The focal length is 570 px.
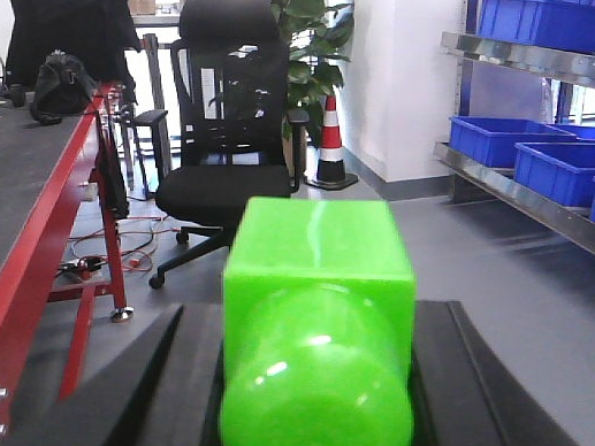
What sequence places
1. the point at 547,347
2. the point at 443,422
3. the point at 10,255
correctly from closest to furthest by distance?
the point at 443,422 → the point at 10,255 → the point at 547,347

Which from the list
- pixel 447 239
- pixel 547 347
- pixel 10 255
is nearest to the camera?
pixel 10 255

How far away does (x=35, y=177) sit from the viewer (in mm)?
1180

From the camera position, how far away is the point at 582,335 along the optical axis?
1909mm

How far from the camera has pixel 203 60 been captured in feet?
7.355

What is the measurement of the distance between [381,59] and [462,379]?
2.772 m

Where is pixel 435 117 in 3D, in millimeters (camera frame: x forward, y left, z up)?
(2765, -681, 520)

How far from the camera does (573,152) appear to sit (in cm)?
230.3

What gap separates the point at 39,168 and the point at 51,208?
239 millimetres

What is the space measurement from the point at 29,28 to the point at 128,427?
85.35 inches

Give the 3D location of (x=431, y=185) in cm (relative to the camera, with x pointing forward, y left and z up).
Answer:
(292.5, -69.0, 19.4)

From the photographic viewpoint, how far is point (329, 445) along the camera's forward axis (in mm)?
78

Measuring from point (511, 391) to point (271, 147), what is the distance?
2.273 meters

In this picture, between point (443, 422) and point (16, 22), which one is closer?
point (443, 422)

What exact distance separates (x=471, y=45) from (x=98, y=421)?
250.1cm

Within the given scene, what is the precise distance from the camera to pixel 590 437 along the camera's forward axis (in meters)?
1.513

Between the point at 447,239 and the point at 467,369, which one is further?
the point at 447,239

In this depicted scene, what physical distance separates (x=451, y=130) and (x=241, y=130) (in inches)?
38.79

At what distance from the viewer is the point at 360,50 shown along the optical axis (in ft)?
9.599

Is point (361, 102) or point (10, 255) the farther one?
point (361, 102)

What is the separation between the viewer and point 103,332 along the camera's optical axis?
6.416ft

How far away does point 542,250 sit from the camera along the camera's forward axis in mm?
2437

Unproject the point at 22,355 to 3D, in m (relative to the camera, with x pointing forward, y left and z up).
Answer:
(0.754, 0.352, -0.169)
